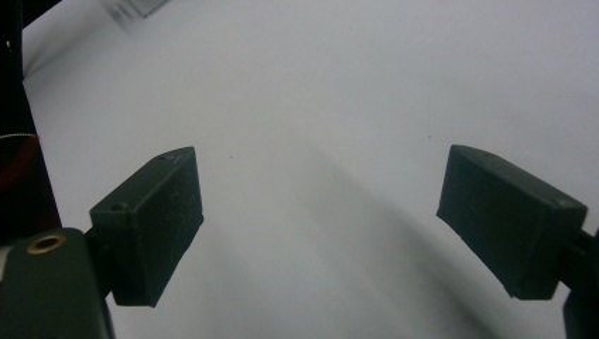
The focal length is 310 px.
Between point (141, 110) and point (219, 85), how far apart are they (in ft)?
0.229

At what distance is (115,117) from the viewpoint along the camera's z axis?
0.816ft

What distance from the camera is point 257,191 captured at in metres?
0.165

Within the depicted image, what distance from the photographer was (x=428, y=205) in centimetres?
13.1

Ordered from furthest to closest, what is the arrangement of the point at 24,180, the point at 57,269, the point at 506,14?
1. the point at 24,180
2. the point at 506,14
3. the point at 57,269

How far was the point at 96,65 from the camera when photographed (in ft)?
1.017

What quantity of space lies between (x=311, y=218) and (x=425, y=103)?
0.274 feet

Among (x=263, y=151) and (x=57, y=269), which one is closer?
(x=57, y=269)

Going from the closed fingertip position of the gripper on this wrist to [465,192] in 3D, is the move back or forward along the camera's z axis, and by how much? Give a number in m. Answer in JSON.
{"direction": "back", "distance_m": 0.024}

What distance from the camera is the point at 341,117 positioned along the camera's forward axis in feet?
0.565

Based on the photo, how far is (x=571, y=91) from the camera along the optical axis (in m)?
0.136

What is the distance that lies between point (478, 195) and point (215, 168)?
0.141 meters

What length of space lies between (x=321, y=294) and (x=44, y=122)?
0.306m

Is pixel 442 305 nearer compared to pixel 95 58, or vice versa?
pixel 442 305

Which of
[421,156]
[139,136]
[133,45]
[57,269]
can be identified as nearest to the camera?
[57,269]

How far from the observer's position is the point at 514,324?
10.2 cm

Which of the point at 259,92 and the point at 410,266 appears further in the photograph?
the point at 259,92

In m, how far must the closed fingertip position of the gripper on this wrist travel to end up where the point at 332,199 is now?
0.037

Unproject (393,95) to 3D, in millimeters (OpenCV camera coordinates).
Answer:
(52, -41, 168)

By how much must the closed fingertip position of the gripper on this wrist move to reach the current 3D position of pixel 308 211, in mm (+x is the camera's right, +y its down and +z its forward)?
(-4, 12, 37)

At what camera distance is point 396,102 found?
0.165m

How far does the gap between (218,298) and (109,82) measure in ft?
0.799

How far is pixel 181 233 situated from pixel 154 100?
0.622ft

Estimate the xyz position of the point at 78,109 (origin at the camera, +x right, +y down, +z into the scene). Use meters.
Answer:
(-0.199, -0.055, 0.276)

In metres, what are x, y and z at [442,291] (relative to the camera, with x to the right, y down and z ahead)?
(0.054, 0.045, 0.113)

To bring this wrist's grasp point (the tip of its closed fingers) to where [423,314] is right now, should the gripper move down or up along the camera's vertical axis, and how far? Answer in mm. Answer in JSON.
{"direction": "down", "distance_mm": 45}

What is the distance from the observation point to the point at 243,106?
0.205 metres
